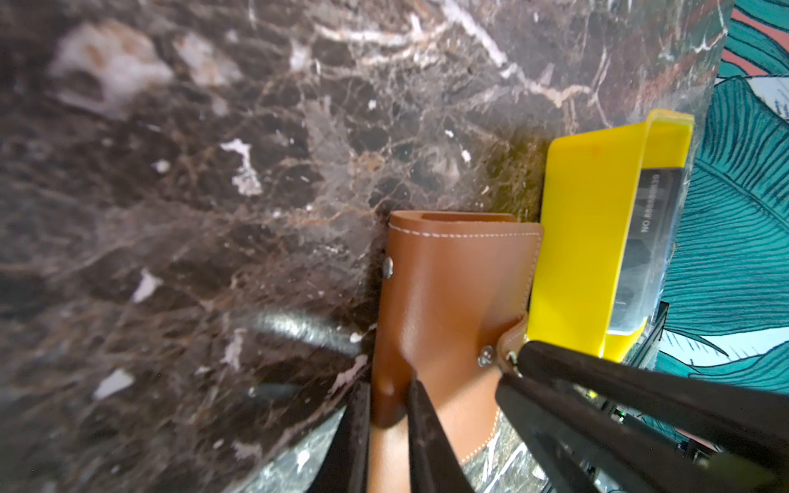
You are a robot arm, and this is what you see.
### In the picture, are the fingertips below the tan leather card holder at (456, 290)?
yes

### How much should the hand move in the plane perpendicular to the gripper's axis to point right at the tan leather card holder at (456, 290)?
0.02 m to the right; 0.03 m up

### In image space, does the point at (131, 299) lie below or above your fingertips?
above

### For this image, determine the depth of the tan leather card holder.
0.09 m

